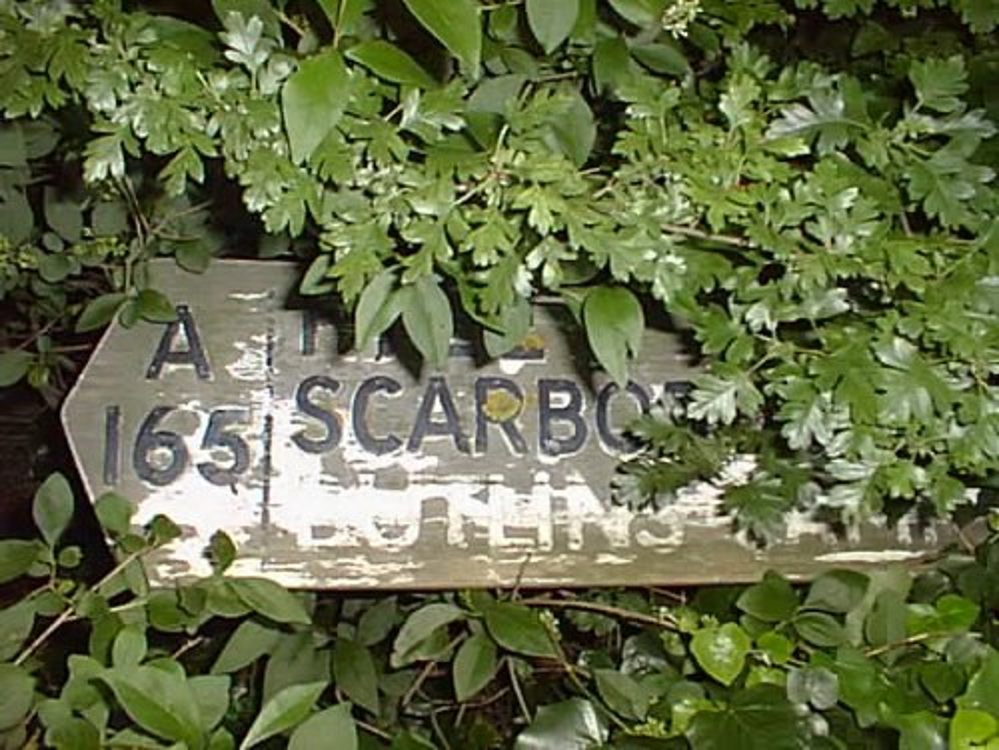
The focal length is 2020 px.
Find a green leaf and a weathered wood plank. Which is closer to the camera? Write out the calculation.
Green leaf: at (314, 103), depth ≈ 116.7 cm
Weathered wood plank: at (400, 455), depth ≈ 154.7 cm
Compare the depths: 116.7 < 154.7
Closer: green leaf
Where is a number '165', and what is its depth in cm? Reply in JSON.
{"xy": [172, 449], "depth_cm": 152.4}
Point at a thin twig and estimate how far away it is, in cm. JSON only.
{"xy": [604, 611], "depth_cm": 170.9}
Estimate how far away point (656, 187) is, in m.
1.345
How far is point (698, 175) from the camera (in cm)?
134.7
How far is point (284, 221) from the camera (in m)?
1.293
